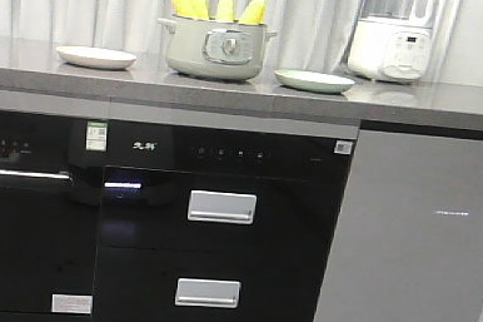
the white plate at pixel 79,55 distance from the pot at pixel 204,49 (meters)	0.3
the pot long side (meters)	0.2
